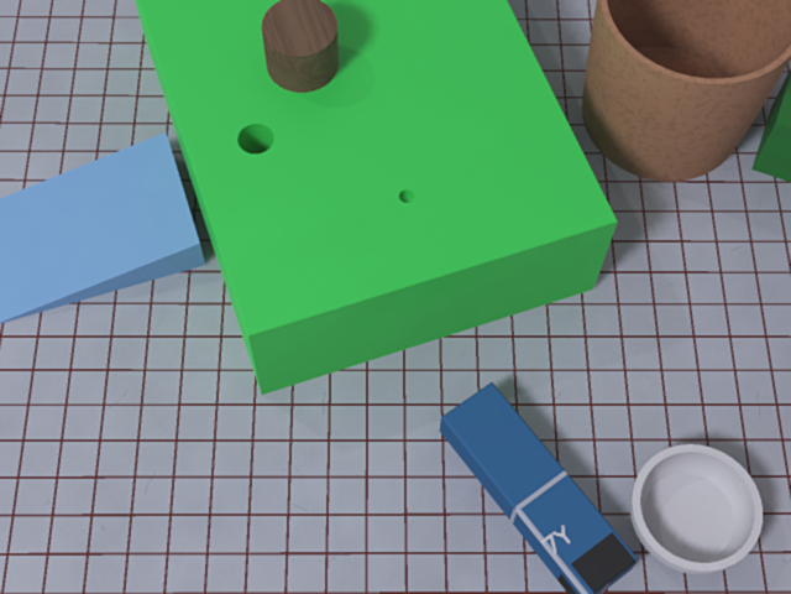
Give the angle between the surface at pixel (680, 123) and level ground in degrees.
87
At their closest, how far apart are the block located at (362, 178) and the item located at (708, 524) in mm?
86
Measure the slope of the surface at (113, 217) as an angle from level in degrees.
12
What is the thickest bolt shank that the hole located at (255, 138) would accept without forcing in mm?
16
